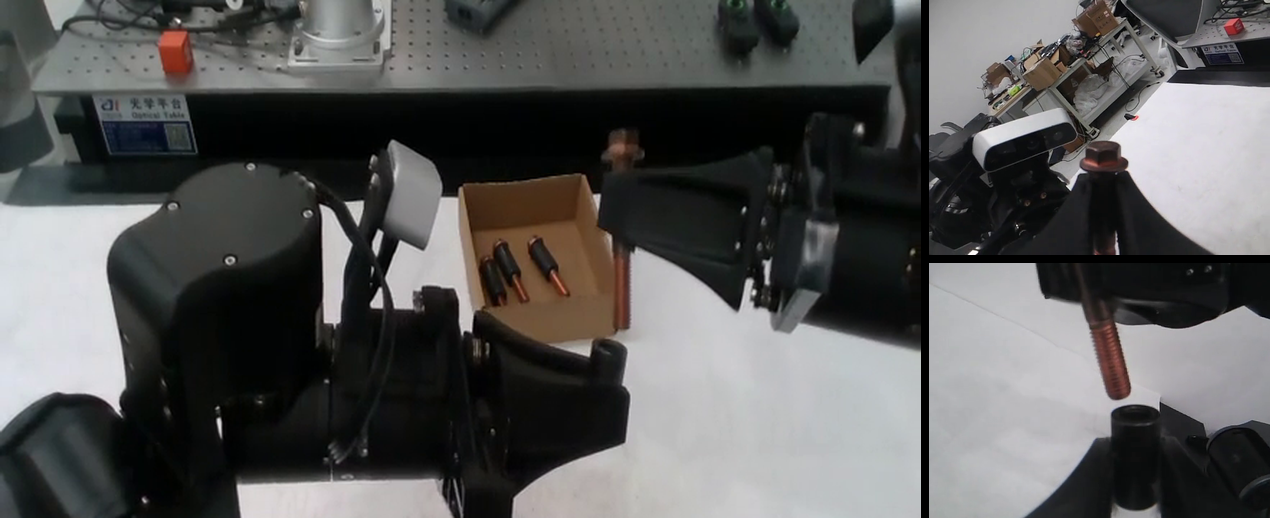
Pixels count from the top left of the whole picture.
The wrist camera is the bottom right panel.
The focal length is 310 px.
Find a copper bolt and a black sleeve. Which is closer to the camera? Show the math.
Copper bolt: pixel (1109, 355), depth ≈ 13.0 cm
Black sleeve: pixel (1135, 455), depth ≈ 10.3 cm
Comparison: 10.3 < 13.0
Closer: black sleeve
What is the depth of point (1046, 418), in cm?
46.4
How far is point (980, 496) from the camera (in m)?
0.327
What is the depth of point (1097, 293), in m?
0.127
